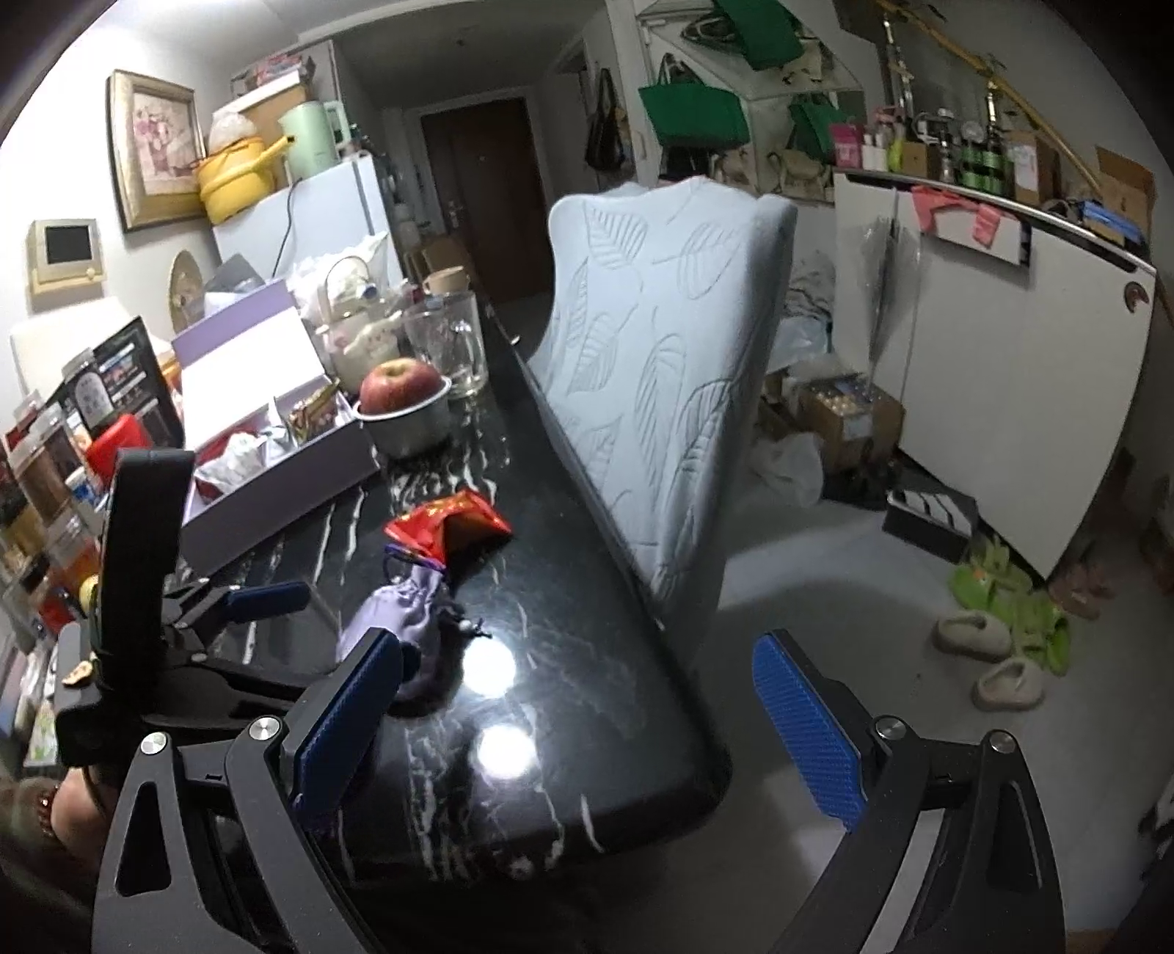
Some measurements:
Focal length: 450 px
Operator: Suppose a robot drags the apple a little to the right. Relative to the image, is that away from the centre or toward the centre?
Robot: toward the centre
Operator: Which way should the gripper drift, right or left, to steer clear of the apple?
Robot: right
